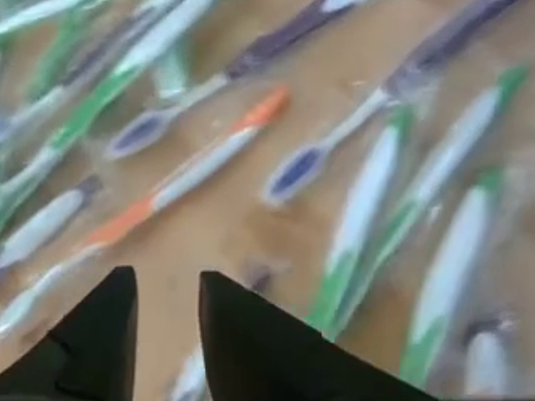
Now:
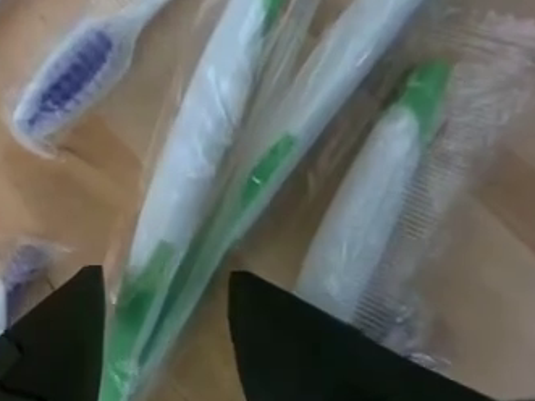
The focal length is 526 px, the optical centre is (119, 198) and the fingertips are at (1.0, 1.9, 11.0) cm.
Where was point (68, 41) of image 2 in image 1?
[291, 155]
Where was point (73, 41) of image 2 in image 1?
[294, 155]
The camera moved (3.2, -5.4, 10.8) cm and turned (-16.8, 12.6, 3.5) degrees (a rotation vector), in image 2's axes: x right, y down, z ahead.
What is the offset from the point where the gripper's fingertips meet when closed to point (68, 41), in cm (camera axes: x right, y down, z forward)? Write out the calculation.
Same point in image 1: (291, 155)
Lens distortion: small
Corrected for the turn = (291, 155) rotated by (16.8, -12.6, -3.5) degrees = (169, -11)
Parallax in x = 169 − 68 = 101 px
Pixels from centre = 169 − 119 = 50 px
Depth = (focal length × move right − pixels from centre × move ahead) ÷ parallax = (526 × 3.2 − 50 × 10.8) ÷ 101 = (1683.2 − 540) ÷ 101 = 1143.2 ÷ 101 = 11.3 cm
Right of the camera = (x − centre x) × depth ÷ focal length = (68 − 119) × 11.3 ÷ 526 = -1.1 cm
Down from the camera = (y − centre y) × depth ÷ focal length = (41 − 198) × 11.3 ÷ 526 = -3.4 cm
Offset = (right, down, depth) − fingertips = (-1.1, -3.4, 11.3) − (1.0, 1.9, 11.0) = (-2.1, -5.3, 0.3) cm
Is that point where the fingertips would close? no
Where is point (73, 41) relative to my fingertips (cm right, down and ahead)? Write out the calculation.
Same point in image 1: (294, 155)
Lens distortion: small
Corrected for the turn = (294, 155) rotated by (16.8, -12.6, -3.5) degrees = (172, -11)
Parallax in x = 172 − 73 = 99 px
Pixels from centre = 172 − 119 = 53 px
Depth = (focal length × move right − pixels from centre × move ahead) ÷ parallax = (526 × 3.2 − 53 × 10.8) ÷ 99 = (1683.2 − 572.4) ÷ 99 = 1110.8 ÷ 99 = 11.2 cm
Right of the camera = (x − centre x) × depth ÷ focal length = (73 − 119) × 11.2 ÷ 526 = -1.0 cm
Down from the camera = (y − centre y) × depth ÷ focal length = (41 − 198) × 11.2 ÷ 526 = -3.3 cm
Offset = (right, down, depth) − fingertips = (-1.0, -3.3, 11.2) − (1.0, 1.9, 11.0) = (-2.0, -5.2, 0.2) cm
Is that point where the fingertips would close? no
